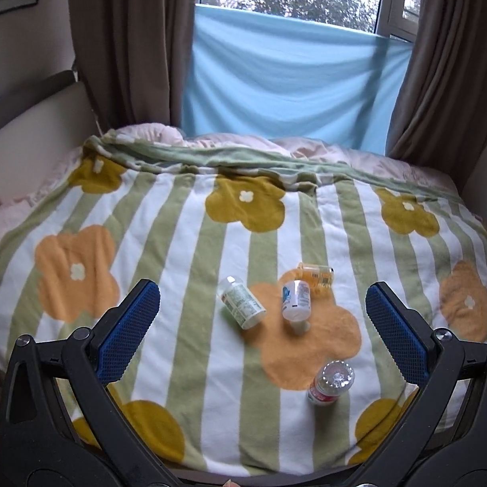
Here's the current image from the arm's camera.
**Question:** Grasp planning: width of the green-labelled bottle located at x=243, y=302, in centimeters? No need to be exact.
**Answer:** ~6cm.

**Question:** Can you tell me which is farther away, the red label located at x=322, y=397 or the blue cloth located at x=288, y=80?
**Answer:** The blue cloth.

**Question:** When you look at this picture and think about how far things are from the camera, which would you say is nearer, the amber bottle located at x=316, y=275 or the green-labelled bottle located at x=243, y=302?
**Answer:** The green-labelled bottle.

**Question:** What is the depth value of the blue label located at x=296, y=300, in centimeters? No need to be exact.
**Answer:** ~48cm.

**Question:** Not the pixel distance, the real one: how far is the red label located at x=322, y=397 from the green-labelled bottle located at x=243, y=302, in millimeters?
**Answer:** ~241mm.

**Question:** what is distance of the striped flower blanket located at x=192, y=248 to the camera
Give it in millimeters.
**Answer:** ~610mm.

